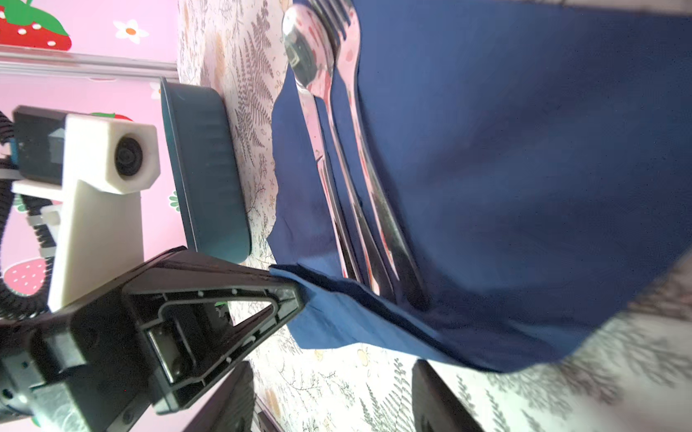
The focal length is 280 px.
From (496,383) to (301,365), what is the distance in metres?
0.216

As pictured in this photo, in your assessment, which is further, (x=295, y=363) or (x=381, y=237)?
(x=295, y=363)

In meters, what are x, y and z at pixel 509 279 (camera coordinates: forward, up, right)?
(0.092, -0.019, 0.052)

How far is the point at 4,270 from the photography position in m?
0.491

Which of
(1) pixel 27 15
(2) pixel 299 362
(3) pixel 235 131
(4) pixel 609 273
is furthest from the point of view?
(1) pixel 27 15

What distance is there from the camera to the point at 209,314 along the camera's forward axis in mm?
152

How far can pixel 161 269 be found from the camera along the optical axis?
0.135 meters

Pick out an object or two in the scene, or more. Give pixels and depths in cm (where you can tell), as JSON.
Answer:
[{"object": "napkin", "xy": [348, 315]}, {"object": "dark teal tub", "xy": [207, 171], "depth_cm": 32.1}]

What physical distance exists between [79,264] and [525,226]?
179mm

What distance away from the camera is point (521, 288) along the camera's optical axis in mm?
90

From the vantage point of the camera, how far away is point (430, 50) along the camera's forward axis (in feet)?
0.331

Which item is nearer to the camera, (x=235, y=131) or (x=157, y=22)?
(x=235, y=131)

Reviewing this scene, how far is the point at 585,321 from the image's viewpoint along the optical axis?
7.8 cm

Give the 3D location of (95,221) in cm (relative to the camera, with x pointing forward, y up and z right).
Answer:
(12.2, -0.2, -11.6)

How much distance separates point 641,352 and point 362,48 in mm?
135

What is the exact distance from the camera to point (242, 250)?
0.348 metres

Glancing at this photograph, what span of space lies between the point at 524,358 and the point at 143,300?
0.154m

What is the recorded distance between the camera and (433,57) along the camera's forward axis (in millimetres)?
100
